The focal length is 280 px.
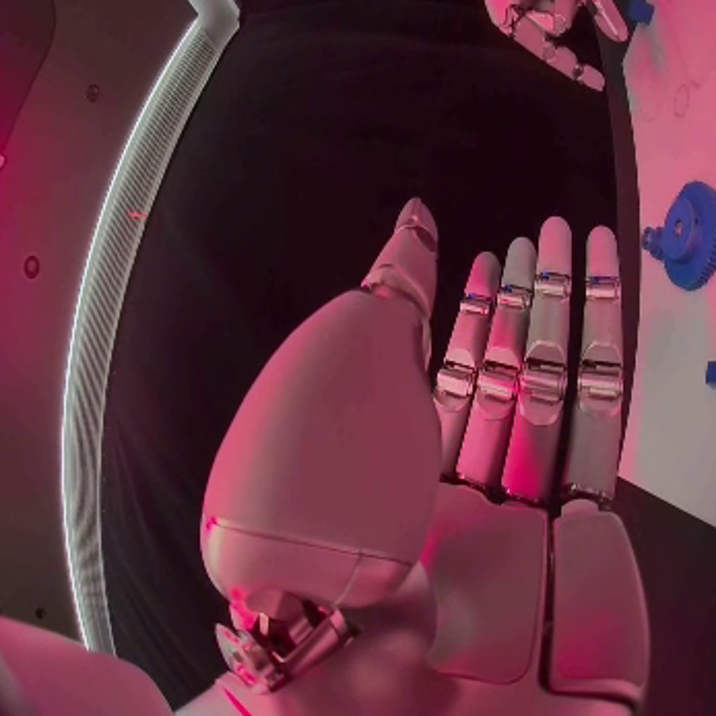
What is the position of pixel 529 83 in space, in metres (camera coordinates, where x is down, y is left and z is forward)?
(-0.501, -0.381, 0.437)

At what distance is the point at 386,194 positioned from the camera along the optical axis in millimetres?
540

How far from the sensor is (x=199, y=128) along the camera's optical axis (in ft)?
3.00

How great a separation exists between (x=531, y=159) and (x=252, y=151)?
753 millimetres

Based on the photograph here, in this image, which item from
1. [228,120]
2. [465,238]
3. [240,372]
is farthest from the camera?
[228,120]

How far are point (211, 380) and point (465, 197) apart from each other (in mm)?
681

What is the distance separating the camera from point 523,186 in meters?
0.43

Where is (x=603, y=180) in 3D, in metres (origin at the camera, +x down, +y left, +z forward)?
(-0.269, -0.475, 0.366)

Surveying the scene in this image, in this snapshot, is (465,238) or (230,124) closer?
(465,238)

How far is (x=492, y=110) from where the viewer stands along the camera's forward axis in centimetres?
46.7

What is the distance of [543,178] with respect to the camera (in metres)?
0.42

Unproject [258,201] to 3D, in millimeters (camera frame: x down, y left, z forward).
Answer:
(-324, 272, 685)

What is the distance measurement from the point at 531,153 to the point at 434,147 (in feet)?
0.67

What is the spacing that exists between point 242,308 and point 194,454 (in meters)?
0.34

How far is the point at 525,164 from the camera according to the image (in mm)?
433

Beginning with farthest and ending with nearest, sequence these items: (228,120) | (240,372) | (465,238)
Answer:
1. (228,120)
2. (240,372)
3. (465,238)

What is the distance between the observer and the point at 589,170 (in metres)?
0.38

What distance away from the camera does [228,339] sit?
2.200ft

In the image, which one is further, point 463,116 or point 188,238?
point 188,238

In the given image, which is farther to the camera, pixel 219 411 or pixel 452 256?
pixel 219 411

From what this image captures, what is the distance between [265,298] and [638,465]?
2.227 ft

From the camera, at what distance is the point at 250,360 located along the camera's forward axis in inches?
24.91

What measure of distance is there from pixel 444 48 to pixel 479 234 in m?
0.47
